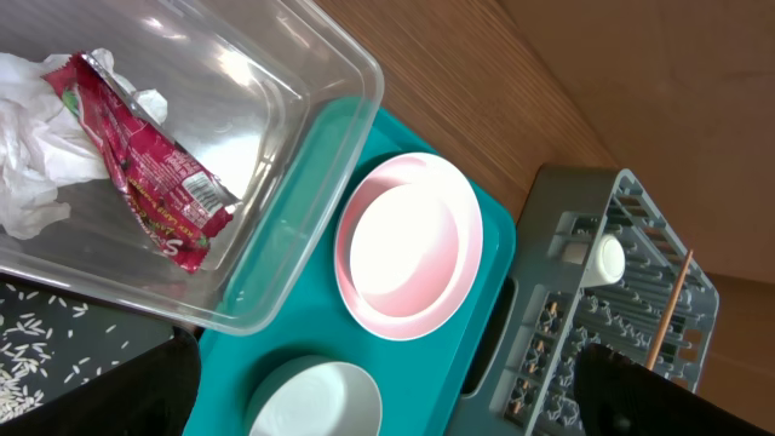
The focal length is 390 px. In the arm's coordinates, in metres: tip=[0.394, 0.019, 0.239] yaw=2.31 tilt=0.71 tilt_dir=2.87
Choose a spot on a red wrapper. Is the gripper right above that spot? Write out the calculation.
Red wrapper: at (171, 189)
Where the gripper would land: (202, 240)
Offset right in the image ≈ -0.018 m
Offset up in the image ≈ 0.035 m
Image right, in the arm's axes = (cos(yaw), sin(yaw)) = (cos(2.31), sin(2.31)) = (-0.674, 0.739)
Image up, in the arm's axes = (-sin(yaw), cos(yaw)) = (-0.739, -0.674)
Move = offset right * image right + offset up * image up = -0.018 * (-0.674, 0.739) + 0.035 * (-0.739, -0.674) = (-0.014, -0.037) m
Target = tip + move = (0.394, 0.019) + (-0.014, -0.037) = (0.380, -0.018) m
Length of the move = sqrt((-0.014)^2 + (-0.037)^2) = 0.040 m
Lined up (within 0.02 m)? 0.040 >= 0.02, so no
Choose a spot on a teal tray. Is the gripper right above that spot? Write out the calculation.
Teal tray: at (418, 368)
Where the gripper would land: (202, 240)
Offset right in the image ≈ 0.220 m
Offset up in the image ≈ -0.165 m
Image right, in the arm's axes = (cos(yaw), sin(yaw)) = (cos(2.31), sin(2.31)) = (-0.674, 0.739)
Image up, in the arm's axes = (-sin(yaw), cos(yaw)) = (-0.739, -0.674)
Move = offset right * image right + offset up * image up = 0.220 * (-0.674, 0.739) + (-0.165) * (-0.739, -0.674) = (-0.026, 0.274) m
Target = tip + move = (0.394, 0.019) + (-0.026, 0.274) = (0.368, 0.293) m
Length of the move = sqrt((-0.026)^2 + 0.274^2) = 0.275 m
Lined up (within 0.02 m)? 0.275 >= 0.02, so no
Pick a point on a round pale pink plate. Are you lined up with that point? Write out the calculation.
Round pale pink plate: at (420, 168)
Where the gripper would land: (202, 240)
Offset right in the image ≈ 0.203 m
Offset up in the image ≈ 0.055 m
Image right, in the arm's axes = (cos(yaw), sin(yaw)) = (cos(2.31), sin(2.31)) = (-0.674, 0.739)
Image up, in the arm's axes = (-sin(yaw), cos(yaw)) = (-0.739, -0.674)
Move = offset right * image right + offset up * image up = 0.203 * (-0.674, 0.739) + 0.055 * (-0.739, -0.674) = (-0.177, 0.113) m
Target = tip + move = (0.394, 0.019) + (-0.177, 0.113) = (0.217, 0.132) m
Length of the move = sqrt((-0.177)^2 + 0.113^2) = 0.210 m
Lined up (within 0.02 m)? 0.210 >= 0.02, so no
